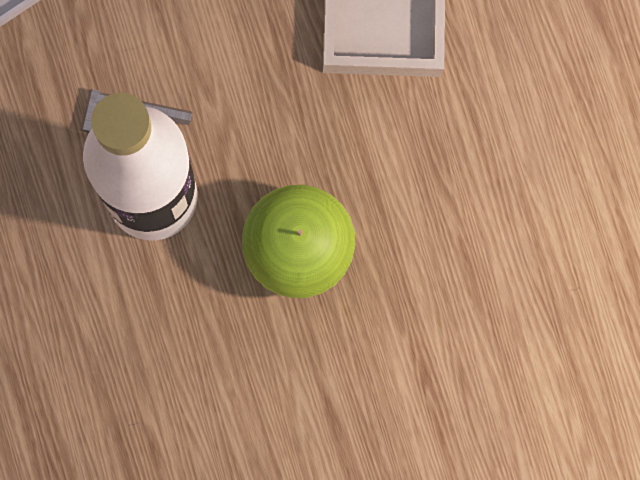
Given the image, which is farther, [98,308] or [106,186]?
[98,308]

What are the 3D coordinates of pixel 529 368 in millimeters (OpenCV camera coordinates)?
(139, 85, 1022)

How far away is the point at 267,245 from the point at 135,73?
16.6 cm

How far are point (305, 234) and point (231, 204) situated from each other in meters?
0.088

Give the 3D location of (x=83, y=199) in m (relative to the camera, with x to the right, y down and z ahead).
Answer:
(-0.157, -0.027, 1.028)

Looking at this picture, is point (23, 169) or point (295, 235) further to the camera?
point (23, 169)

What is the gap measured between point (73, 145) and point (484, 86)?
28.0cm

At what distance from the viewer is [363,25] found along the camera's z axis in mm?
1048

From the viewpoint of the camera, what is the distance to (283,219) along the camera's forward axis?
96.4 cm

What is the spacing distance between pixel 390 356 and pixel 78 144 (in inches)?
9.89

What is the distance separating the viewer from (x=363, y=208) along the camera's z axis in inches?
40.69

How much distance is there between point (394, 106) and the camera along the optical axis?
3.425 ft

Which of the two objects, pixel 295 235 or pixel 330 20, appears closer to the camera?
pixel 295 235

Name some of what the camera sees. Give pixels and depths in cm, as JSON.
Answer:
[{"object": "bottle", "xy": [140, 167], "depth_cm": 85.1}]

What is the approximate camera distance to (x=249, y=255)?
97.8cm

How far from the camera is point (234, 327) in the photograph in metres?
1.019

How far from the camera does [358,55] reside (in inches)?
41.14

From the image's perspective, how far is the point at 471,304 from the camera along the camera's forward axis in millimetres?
1027
